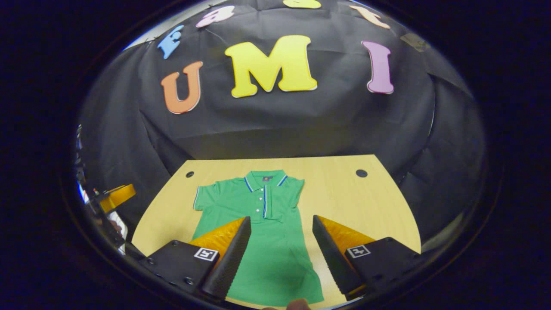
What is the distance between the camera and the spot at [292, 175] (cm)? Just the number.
56.6
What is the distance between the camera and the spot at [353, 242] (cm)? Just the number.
7.6
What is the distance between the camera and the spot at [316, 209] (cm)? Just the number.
40.4
